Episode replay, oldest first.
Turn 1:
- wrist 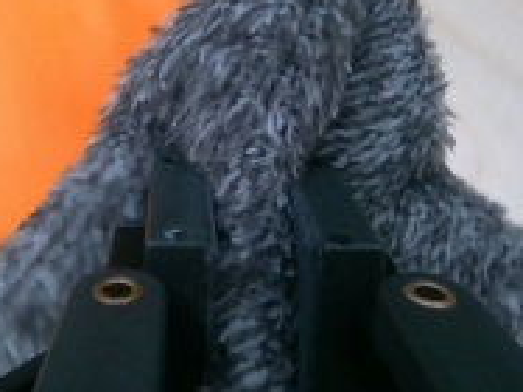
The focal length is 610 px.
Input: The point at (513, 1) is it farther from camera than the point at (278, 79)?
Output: yes
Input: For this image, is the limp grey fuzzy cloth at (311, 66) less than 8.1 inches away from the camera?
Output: yes
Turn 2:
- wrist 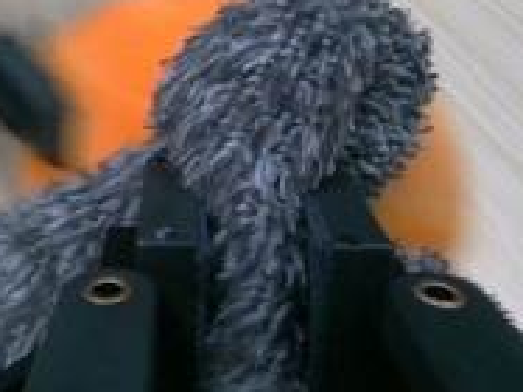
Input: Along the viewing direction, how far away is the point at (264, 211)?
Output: approximately 3.2 inches
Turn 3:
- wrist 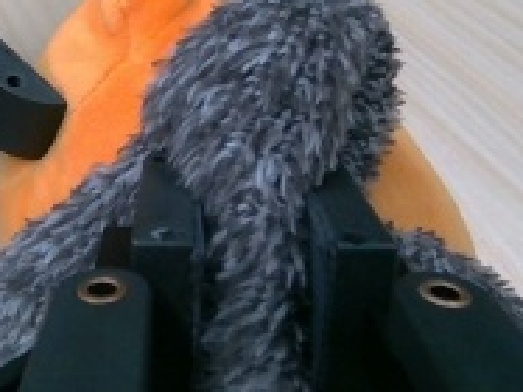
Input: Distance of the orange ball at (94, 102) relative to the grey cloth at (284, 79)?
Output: approximately 1.8 inches
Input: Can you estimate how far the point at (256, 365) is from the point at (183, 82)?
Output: approximately 1.6 inches
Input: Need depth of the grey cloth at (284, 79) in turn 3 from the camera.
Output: approximately 3.4 inches
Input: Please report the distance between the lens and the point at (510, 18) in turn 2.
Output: approximately 12.6 inches
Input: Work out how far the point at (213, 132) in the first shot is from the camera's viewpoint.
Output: approximately 3.5 inches
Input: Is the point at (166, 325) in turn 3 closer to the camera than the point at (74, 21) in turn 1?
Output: yes
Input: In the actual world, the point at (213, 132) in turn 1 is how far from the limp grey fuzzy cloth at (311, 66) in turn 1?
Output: approximately 0.7 inches
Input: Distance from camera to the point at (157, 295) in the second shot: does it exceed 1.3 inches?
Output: yes
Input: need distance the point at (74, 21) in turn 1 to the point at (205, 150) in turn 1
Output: approximately 2.4 inches
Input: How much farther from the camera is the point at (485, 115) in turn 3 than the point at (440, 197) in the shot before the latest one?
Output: 5.9 inches
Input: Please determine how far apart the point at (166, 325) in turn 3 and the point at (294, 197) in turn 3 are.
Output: approximately 0.9 inches
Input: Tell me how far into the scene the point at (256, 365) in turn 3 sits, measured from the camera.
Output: approximately 3.0 inches
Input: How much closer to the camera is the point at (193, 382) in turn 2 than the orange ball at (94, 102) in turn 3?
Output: 1.5 inches
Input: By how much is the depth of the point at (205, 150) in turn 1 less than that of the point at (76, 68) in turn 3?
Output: 1.3 inches
